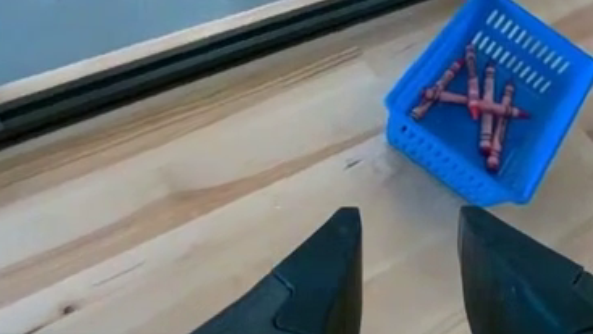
What's the spatial distance between the point at <503, 54> and the point at <490, 86>? Measure in cm.
=> 3.3 centimeters.
What's the depth to the point at <170, 73>? Measure in cm.
=> 37.7 centimeters.
How far is it from the point at <89, 257> over to the point at <193, 83>? Measure in cm.
=> 13.7 centimeters.
Which is further into the scene, the point at <89, 257> or the point at <193, 83>?
=> The point at <193, 83>.
